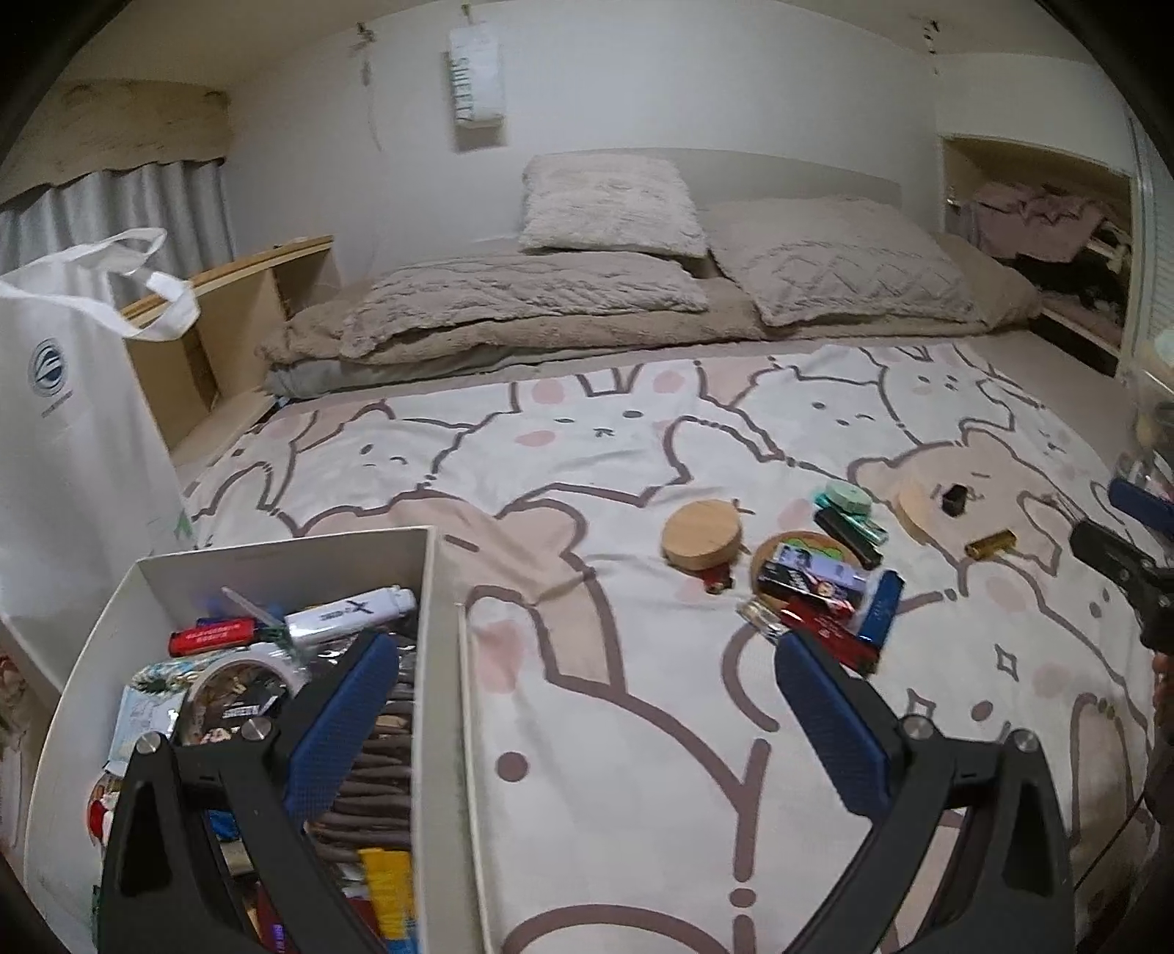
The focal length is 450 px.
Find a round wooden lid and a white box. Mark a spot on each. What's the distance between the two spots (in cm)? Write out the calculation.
Round wooden lid: pixel (703, 534), depth ≈ 34.8 cm
White box: pixel (263, 568), depth ≈ 23.8 cm
Difference across the image ≈ 30.4 cm
Depth difference = 34.8 - 23.8 = 11.0 cm
Total distance = √(difference across the image² + depth difference²) = √(30.4² + 11.0²) = 32.3 cm
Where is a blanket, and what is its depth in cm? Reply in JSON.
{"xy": [658, 803], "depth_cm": 20.5}
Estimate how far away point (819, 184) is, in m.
0.924
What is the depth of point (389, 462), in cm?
51.2
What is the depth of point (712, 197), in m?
0.962
